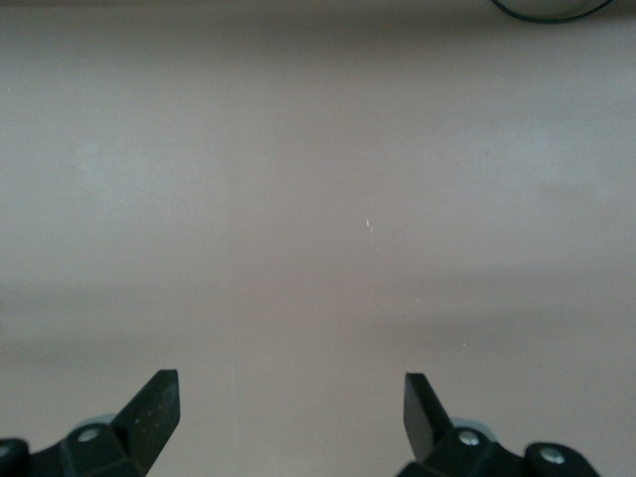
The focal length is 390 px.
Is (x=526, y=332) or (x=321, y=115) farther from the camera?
(x=526, y=332)

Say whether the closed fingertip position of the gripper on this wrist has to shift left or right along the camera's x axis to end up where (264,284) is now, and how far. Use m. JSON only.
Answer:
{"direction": "left", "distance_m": 0.071}

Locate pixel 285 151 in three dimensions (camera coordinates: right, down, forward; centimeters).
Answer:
(-5.0, -12.7, 55.2)

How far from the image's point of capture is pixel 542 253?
57.7 centimetres

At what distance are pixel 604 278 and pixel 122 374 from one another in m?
0.745

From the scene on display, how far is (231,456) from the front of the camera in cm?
58.7

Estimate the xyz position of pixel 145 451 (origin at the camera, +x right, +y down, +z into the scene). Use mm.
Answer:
(-55, 67, 121)

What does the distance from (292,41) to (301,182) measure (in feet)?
0.649

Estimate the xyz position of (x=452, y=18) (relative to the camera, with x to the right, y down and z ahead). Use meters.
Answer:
(0.188, -0.315, 0.542)

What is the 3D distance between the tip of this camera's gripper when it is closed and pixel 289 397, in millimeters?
457

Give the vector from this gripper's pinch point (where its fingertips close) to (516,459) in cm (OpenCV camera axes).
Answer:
(6.3, -0.1, -6.2)

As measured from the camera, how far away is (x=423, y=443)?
12.0 centimetres

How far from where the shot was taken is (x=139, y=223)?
554mm

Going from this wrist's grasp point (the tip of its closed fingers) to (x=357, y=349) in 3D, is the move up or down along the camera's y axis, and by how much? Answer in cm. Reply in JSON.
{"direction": "down", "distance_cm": 10.5}

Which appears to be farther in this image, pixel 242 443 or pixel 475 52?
pixel 242 443

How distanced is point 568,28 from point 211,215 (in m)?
0.581

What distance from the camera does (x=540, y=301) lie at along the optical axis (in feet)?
1.912

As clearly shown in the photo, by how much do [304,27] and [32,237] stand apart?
1.616ft

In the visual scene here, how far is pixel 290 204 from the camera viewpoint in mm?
558

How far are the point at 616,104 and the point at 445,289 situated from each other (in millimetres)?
369

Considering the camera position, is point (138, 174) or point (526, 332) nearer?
point (138, 174)

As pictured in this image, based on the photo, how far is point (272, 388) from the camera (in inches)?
22.87

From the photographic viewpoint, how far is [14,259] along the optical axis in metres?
0.553

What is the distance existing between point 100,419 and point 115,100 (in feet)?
1.549

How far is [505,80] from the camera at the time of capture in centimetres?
55.2
